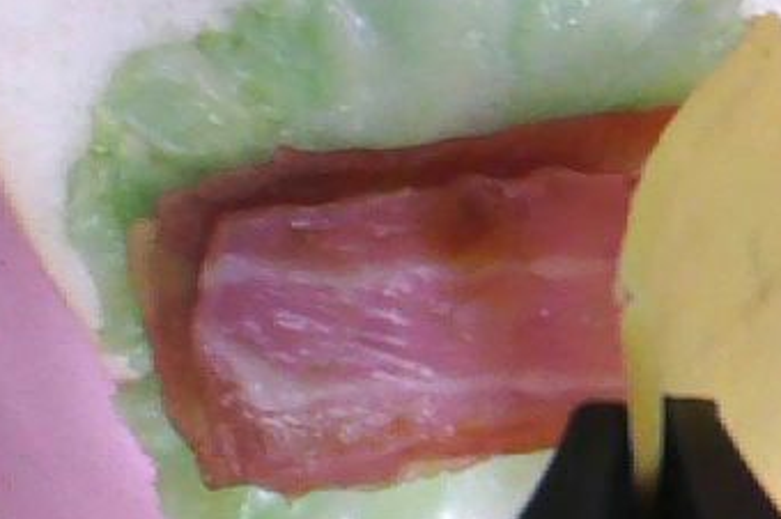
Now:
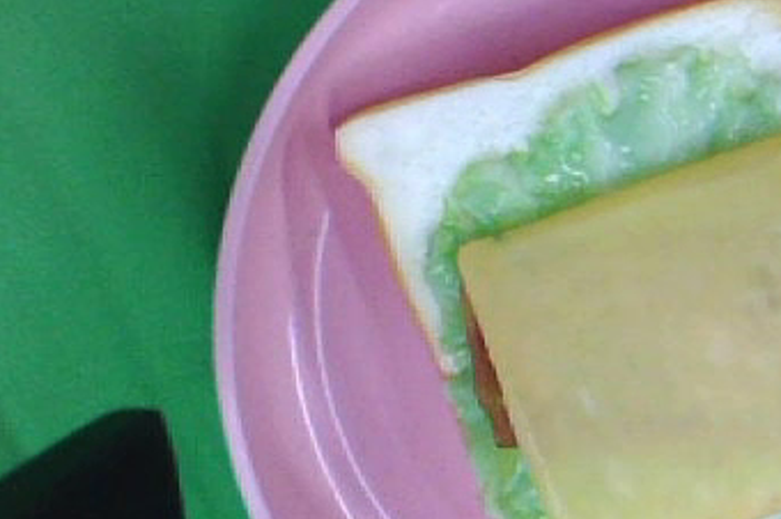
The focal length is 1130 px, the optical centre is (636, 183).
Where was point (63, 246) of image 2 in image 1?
out of view
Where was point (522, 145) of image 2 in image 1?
[219, 22]
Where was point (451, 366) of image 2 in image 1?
[125, 369]
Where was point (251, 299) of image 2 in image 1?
out of view
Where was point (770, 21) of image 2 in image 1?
out of view
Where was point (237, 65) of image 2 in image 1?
out of view
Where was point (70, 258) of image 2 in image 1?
out of view
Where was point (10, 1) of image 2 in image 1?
out of view
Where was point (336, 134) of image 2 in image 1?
out of view
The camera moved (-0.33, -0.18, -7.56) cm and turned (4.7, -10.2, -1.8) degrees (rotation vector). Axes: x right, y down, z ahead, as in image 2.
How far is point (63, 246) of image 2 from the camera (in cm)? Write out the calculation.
In image 1: out of view, so can't triangulate
Estimated depth ≈ 24.0 cm
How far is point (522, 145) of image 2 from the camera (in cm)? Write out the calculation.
In image 1: (219, 22)
Lens distortion: small
Without the rotation = (219, 22) rotated by (-4.7, 10.2, 1.8) degrees = (442, 112)
Disparity in x = 442 − 522 = -80 px
Pixels from centre = 442 − 636 = -194 px
Depth = (focal length × move right − pixels from centre × move ahead) / disparity = (1130 × (-0.33) − (-194) × (-7.56)) / (-80) = (-372.9 − 1466.64) / (-80) = -1839.54 / (-80) = 23.0 cm
